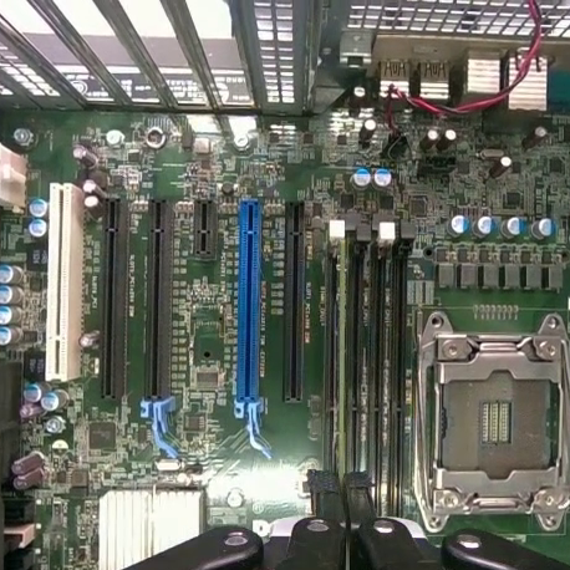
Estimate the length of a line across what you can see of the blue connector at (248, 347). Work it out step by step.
Physical size ≈ 10.8 cm
Endpoints: (243, 201), (252, 446)
Size in pixels = sqrt((252 - 243)^2 + (446 - 201)^2) = 245 px
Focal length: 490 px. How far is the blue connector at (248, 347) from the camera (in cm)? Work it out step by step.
Depth = focal length * physical size / size in pixels = 490 * 10.8 / 245 = 21.6 cm
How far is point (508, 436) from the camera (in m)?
0.231
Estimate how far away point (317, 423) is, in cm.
22.9
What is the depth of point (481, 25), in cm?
19.2
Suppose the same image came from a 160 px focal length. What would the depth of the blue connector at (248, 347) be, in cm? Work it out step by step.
Depth = focal length * physical size / size in pixels = 160 * 10.8 / 245 = 7.1 cm
